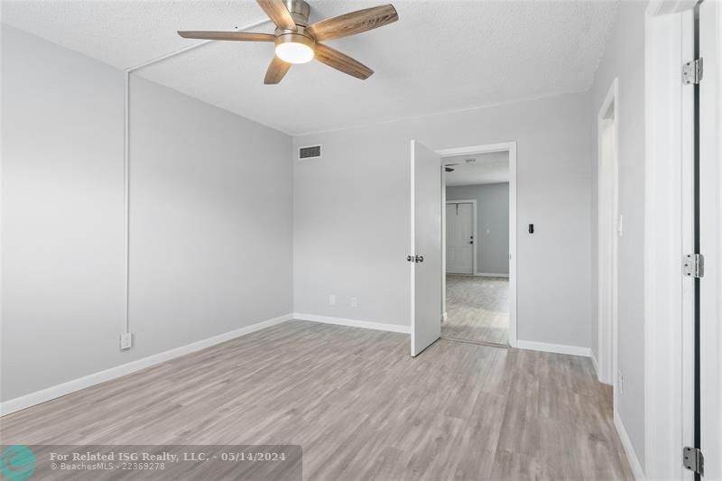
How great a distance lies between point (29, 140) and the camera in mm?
2436

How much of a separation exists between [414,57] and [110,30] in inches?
85.2

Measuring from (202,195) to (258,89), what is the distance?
3.98ft

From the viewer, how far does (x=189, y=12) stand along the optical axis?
2.23 meters

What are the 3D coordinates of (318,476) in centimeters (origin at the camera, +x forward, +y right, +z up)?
(172, -21, -114)

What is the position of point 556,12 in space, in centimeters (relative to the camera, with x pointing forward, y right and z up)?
(222, 122, 143)

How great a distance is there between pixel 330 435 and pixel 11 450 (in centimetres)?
173

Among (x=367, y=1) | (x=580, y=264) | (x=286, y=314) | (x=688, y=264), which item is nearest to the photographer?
(x=688, y=264)

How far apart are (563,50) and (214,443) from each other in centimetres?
355

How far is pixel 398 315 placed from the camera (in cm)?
437

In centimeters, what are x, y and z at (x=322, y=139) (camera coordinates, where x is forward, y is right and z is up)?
(484, -52, 137)

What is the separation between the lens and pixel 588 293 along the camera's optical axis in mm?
3408

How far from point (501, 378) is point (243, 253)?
9.91ft

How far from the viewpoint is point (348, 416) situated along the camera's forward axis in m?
2.31

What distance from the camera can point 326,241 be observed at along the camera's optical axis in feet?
15.9

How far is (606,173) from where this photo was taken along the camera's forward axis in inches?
110

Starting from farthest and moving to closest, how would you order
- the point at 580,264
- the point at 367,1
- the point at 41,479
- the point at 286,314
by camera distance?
the point at 286,314 > the point at 580,264 > the point at 367,1 > the point at 41,479

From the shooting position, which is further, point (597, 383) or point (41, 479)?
point (597, 383)

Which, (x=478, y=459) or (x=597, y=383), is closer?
(x=478, y=459)

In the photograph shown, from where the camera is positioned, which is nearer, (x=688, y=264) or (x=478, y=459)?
(x=688, y=264)

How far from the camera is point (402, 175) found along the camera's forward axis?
4344 millimetres

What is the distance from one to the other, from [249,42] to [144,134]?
133cm

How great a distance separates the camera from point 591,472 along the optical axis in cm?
173
